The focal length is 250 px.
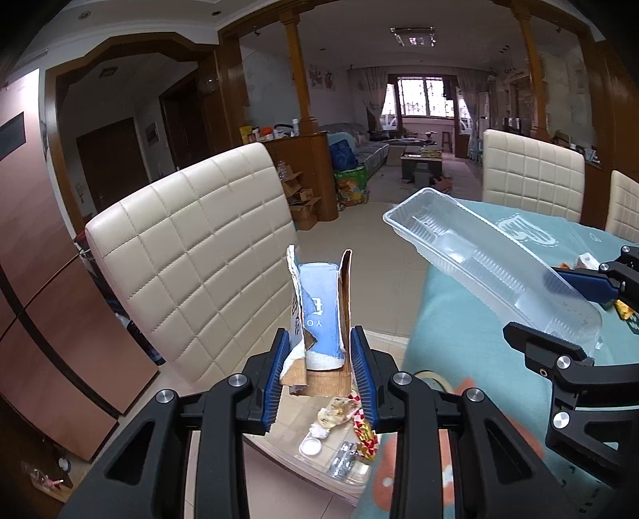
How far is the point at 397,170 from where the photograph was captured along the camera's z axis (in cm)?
379.7

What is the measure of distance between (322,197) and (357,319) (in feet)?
4.540

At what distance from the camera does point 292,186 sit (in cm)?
218.8

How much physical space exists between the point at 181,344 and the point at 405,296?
1284 millimetres

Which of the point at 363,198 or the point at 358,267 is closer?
the point at 358,267

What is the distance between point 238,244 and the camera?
1.450 feet

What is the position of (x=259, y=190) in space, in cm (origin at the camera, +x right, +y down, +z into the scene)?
(-12.1, -16.2, 46.3)

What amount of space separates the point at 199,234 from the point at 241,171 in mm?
149

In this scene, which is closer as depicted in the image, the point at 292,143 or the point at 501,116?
the point at 292,143

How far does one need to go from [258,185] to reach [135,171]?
152.73 inches

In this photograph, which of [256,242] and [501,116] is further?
[501,116]

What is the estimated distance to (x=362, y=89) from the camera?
458.2cm

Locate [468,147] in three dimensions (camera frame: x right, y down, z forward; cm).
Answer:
(341.9, -285.0, 437.2)

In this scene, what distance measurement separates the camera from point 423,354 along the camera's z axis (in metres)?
0.234

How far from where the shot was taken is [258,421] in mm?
63

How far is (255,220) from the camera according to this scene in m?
0.468

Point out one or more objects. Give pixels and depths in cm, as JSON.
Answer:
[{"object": "torn carton", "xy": [320, 311], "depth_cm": 12.5}]

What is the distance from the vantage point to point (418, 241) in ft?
0.587
